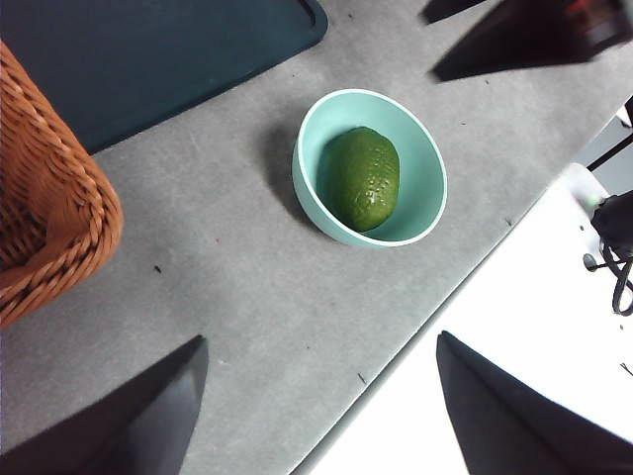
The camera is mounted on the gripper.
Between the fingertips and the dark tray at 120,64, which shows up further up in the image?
The dark tray at 120,64

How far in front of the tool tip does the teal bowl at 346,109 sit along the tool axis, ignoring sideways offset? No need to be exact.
25 centimeters

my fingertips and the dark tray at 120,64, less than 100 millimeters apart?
No

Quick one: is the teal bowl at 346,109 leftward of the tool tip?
No

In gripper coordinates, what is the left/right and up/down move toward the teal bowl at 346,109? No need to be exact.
2 centimeters right, 4 centimeters up

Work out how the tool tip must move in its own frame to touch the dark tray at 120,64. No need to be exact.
14 centimeters left, 7 centimeters up, 23 centimeters forward

